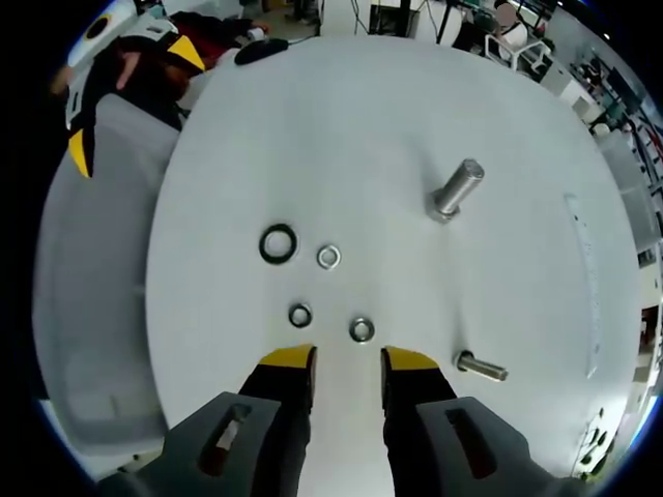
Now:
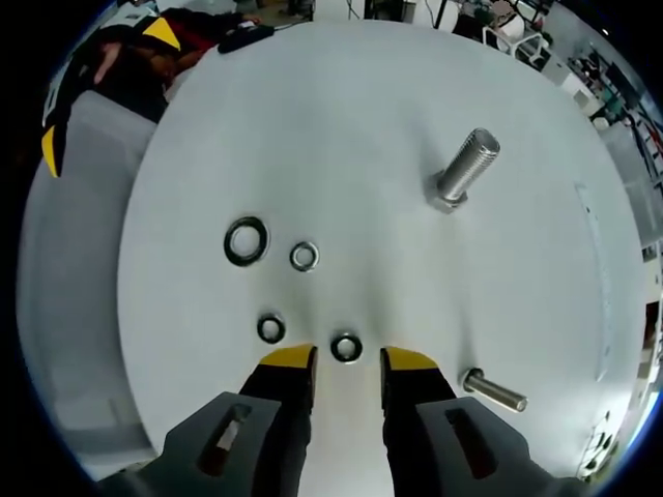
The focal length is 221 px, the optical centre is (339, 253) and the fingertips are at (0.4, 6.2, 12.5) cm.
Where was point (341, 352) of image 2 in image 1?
[357, 333]
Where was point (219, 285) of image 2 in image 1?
[252, 281]
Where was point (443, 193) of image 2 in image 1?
[440, 207]
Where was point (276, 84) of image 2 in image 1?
[293, 101]
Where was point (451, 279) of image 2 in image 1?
[445, 279]
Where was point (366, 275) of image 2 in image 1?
[377, 275]
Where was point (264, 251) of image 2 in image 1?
[295, 252]
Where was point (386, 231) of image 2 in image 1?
[393, 238]
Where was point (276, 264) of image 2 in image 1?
[305, 263]
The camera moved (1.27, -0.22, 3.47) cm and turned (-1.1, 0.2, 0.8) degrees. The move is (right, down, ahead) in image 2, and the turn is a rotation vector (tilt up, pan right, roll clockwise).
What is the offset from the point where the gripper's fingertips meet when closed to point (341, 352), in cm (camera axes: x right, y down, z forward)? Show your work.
Same point in image 1: (357, 333)
Lens distortion: too large to triangulate
Estimated depth ≈ 12.3 cm
Right of the camera ≈ 0.1 cm
Down from the camera ≈ 5.9 cm
Offset = (right, down, depth) − fingertips = (0.1, 5.9, 12.3) − (0.4, 6.2, 12.5) = (-0.3, -0.3, -0.2) cm
Between the fingers? yes
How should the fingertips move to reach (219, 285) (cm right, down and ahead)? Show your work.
Same point in image 1: (252, 281)
Lens distortion: too large to triangulate
Estimated depth ≈ 13.3 cm
Right of the camera ≈ -8.2 cm
Down from the camera ≈ 2.2 cm
Offset = (right, down, depth) − fingertips = (-8.2, 2.2, 13.3) − (0.4, 6.2, 12.5) = (-8.6, -4.0, 0.8) cm
Between the fingers? no
